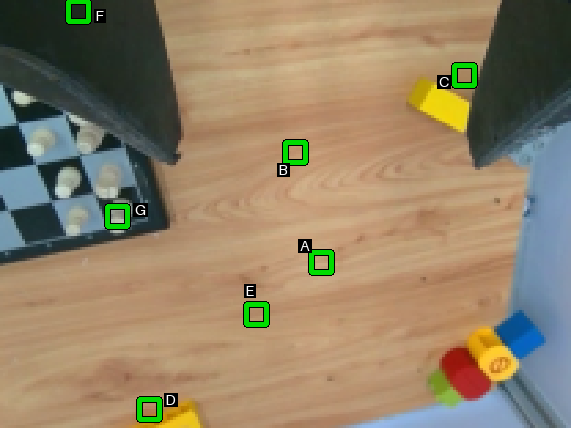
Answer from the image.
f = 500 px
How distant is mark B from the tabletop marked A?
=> 0.118 m.
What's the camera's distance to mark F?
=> 0.090 m.
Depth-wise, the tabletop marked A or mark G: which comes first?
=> Mark G.
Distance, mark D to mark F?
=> 0.520 m.
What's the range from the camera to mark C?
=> 0.425 m.
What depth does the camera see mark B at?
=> 0.432 m.
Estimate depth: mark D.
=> 0.538 m.
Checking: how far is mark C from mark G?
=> 0.309 m.
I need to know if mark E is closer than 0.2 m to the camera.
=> No.
